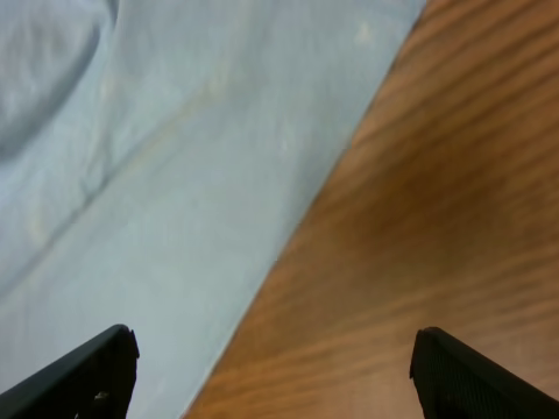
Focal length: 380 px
From where the picture was taken, point 260,225 is about 9 inches away.
From where the picture was taken, point 388,93 is about 7 inches away.
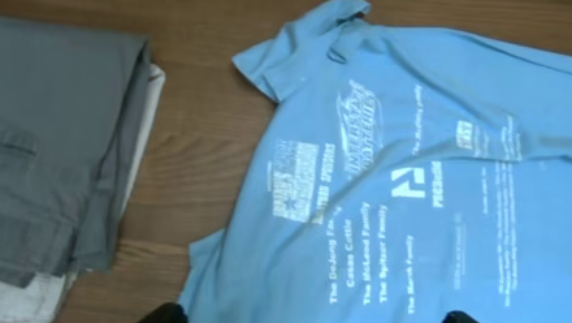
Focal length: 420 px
From where the picture was taken, point 358,119 is about 20 inches away.
From where the picture was taken, point 255,57 is about 20 inches away.
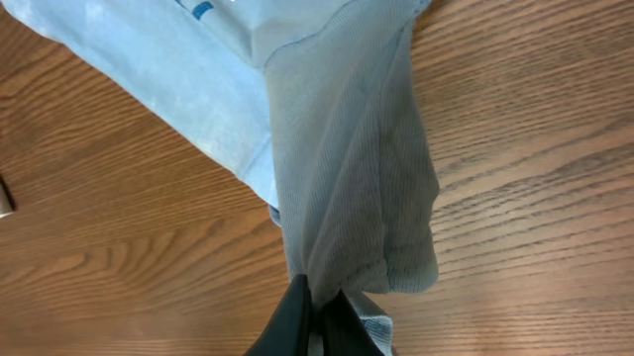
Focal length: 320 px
From where the picture was taken, point 38,302 is about 15 inches away.
From where the picture was taken, point 562,110 is about 6 inches away.
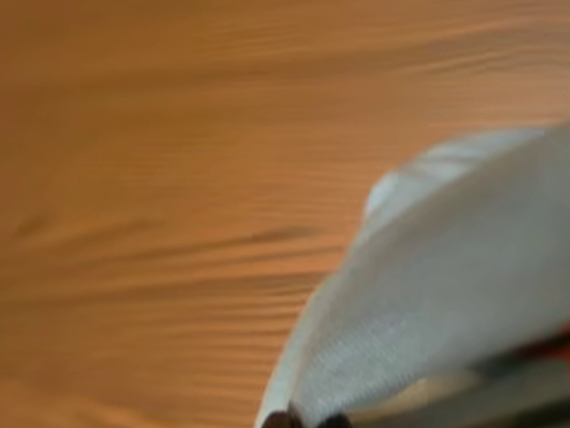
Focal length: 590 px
From where the picture was taken, point 203,191 is about 14 inches away.
From where the picture was taken, point 154,258 is about 14 inches away.
